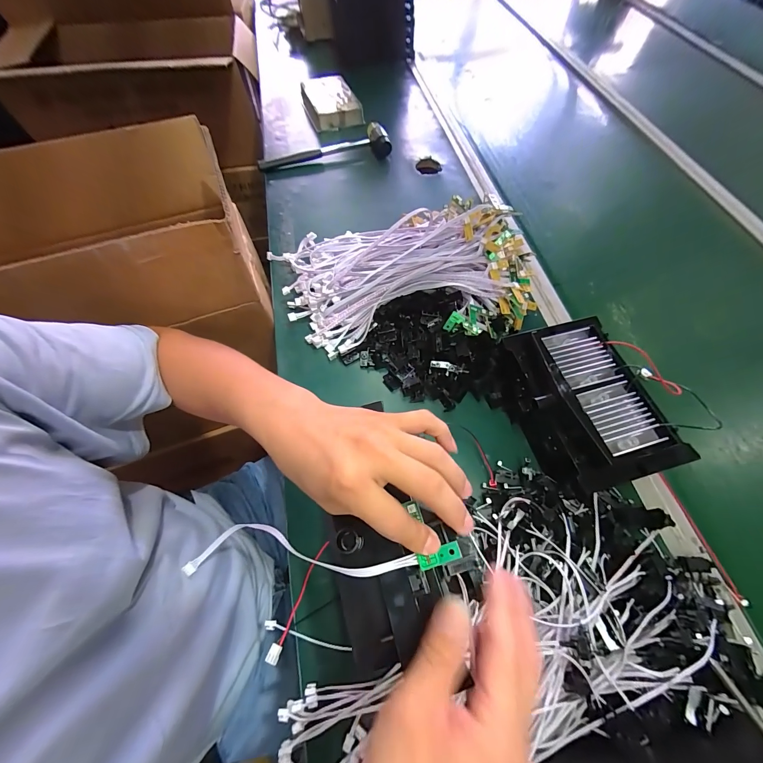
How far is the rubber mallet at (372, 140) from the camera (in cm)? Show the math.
Edges: (259, 162), (391, 147)
Physical span ≈ 27.6 cm
Span in the image = √((391 - 259)² + (162 - 147)²) = 133 px
Focal length ≈ 320 px
Distance from the camera = focal length × physical span / span in the image = 320 × 27.6 / 133 = 66.4 cm
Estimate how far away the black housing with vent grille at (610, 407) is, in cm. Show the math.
Edges: (520, 332), (631, 481)
Physical span ≈ 20.8 cm
Span in the image = √((631 - 520)² + (481 - 332)²) = 186 px
Distance from the camera = focal length × physical span / span in the image = 320 × 20.8 / 186 = 35.8 cm
